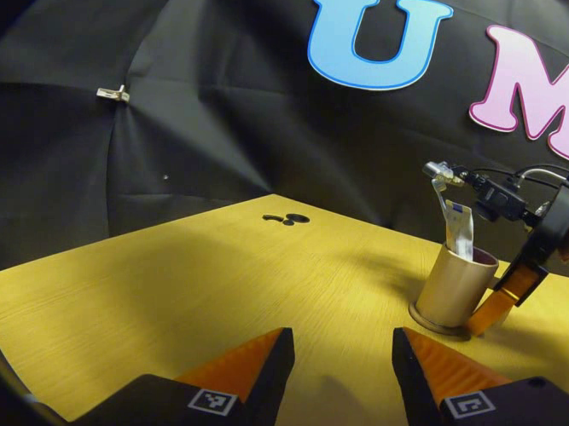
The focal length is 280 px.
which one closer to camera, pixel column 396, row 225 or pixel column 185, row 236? Pixel column 185, row 236
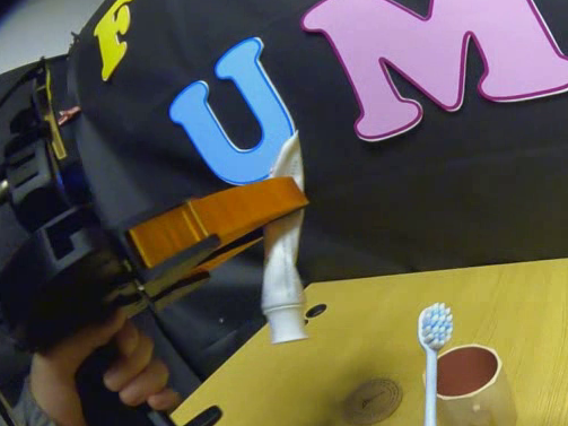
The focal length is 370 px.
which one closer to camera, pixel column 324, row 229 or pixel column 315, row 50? Pixel column 315, row 50
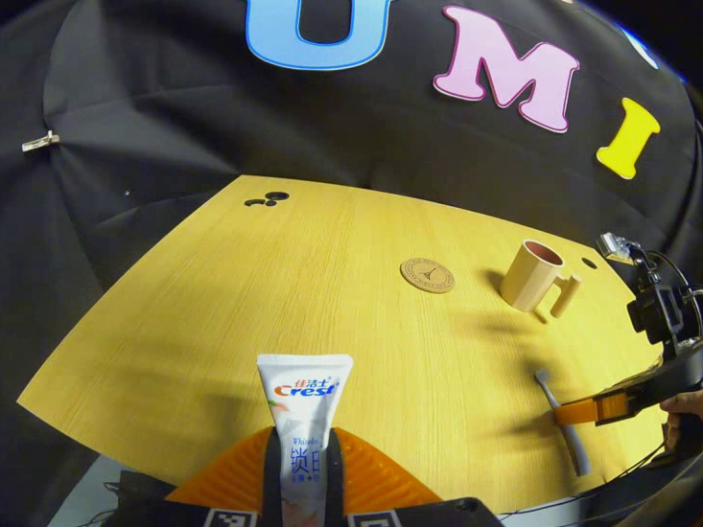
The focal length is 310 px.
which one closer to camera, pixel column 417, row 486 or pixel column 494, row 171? Pixel column 417, row 486
